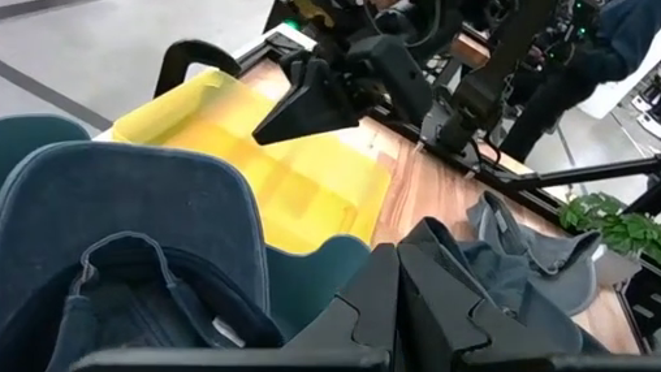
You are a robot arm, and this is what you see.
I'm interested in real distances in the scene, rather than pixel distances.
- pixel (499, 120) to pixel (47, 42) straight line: 194.3 cm.
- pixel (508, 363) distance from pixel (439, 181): 67.9 cm.
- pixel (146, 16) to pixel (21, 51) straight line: 77.2 cm.
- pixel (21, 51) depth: 176.2 cm.
